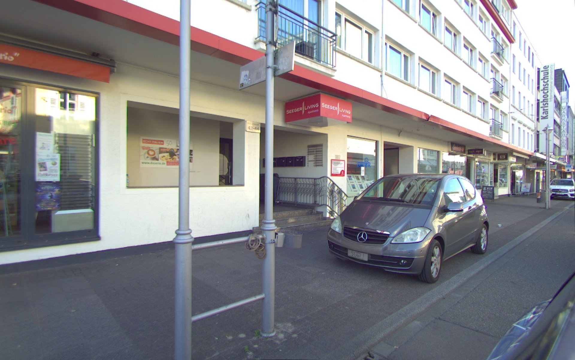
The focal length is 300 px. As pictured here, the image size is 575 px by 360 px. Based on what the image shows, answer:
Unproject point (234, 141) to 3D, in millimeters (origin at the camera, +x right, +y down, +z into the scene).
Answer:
(-1222, -840, 7315)

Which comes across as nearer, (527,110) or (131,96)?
(131,96)

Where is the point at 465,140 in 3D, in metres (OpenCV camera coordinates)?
(10.00, -1.89, 16.36)

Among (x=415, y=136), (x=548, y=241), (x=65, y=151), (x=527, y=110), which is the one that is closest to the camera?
(x=65, y=151)

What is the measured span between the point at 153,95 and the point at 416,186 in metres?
5.48

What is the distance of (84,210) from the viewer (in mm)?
4972

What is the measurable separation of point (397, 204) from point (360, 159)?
733cm

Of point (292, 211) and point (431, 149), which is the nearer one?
point (292, 211)

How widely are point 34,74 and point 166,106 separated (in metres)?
2.00

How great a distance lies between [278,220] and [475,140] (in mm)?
13692

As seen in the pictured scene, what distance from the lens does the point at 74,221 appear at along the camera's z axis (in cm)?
488

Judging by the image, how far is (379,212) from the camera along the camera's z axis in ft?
15.4

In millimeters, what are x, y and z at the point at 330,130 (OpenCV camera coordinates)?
(1428, -1342, 9077)

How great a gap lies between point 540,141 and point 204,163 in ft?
140

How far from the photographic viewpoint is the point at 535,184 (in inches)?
1278

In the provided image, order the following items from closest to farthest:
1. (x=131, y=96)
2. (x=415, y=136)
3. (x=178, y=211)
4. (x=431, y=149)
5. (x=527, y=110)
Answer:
(x=131, y=96) < (x=178, y=211) < (x=415, y=136) < (x=431, y=149) < (x=527, y=110)

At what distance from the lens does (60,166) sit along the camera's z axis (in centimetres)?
474

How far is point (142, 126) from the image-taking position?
737 centimetres

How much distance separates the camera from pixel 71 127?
16.1ft

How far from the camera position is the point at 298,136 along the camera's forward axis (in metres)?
9.97

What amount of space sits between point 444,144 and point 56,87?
15921mm

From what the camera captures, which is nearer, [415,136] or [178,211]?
[178,211]

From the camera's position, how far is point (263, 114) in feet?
24.1
